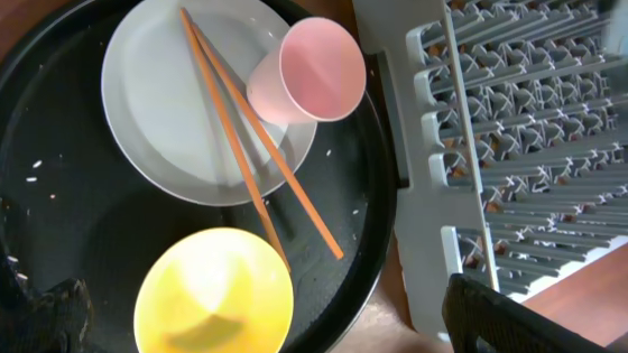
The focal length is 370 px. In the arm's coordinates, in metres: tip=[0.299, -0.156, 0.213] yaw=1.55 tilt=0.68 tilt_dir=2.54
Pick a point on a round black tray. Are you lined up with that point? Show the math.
Round black tray: pixel (57, 222)
Spot straight below the gripper: (158, 230)
Gap right in the picture: about -0.073 m
Gap up in the picture: about 0.006 m
Picture right, in the arm's axes = (cos(yaw), sin(yaw)) = (cos(1.55), sin(1.55)) = (0.021, 1.000)
Picture up, in the arm's axes = (-sin(yaw), cos(yaw)) = (-1.000, 0.021)
Move = gap right * picture right + gap up * picture up = -0.073 * (0.021, 1.000) + 0.006 * (-1.000, 0.021) = (-0.008, -0.073) m
Goal = tip + move = (0.299, -0.156) + (-0.008, -0.073) = (0.291, -0.229) m
Distance to move = sqrt((-0.008)^2 + (-0.073)^2) = 0.073 m
Lined up (within 0.02 m)? 0.073 >= 0.02, so no
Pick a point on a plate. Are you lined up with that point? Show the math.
Plate: pixel (156, 110)
Spot straight below the gripper: (158, 230)
Gap right in the picture: about -0.007 m
Gap up in the picture: about 0.098 m
Picture right, in the arm's axes = (cos(yaw), sin(yaw)) = (cos(1.55), sin(1.55)) = (0.021, 1.000)
Picture up, in the arm's axes = (-sin(yaw), cos(yaw)) = (-1.000, 0.021)
Move = gap right * picture right + gap up * picture up = -0.007 * (0.021, 1.000) + 0.098 * (-1.000, 0.021) = (-0.098, -0.005) m
Goal = tip + move = (0.299, -0.156) + (-0.098, -0.005) = (0.201, -0.161) m
Distance to move = sqrt((-0.098)^2 + (-0.005)^2) = 0.098 m
Lined up (within 0.02 m)? 0.098 >= 0.02, so no
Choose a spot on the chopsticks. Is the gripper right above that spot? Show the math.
Chopsticks: pixel (232, 132)
Spot straight below the gripper: (158, 230)
Gap right in the picture: about 0.055 m
Gap up in the picture: about 0.082 m
Picture right, in the arm's axes = (cos(yaw), sin(yaw)) = (cos(1.55), sin(1.55)) = (0.021, 1.000)
Picture up, in the arm's axes = (-sin(yaw), cos(yaw)) = (-1.000, 0.021)
Move = gap right * picture right + gap up * picture up = 0.055 * (0.021, 1.000) + 0.082 * (-1.000, 0.021) = (-0.081, 0.057) m
Goal = tip + move = (0.299, -0.156) + (-0.081, 0.057) = (0.218, -0.099) m
Distance to move = sqrt((-0.081)^2 + 0.057^2) = 0.099 m
Lined up (within 0.02 m)? 0.099 >= 0.02, so no
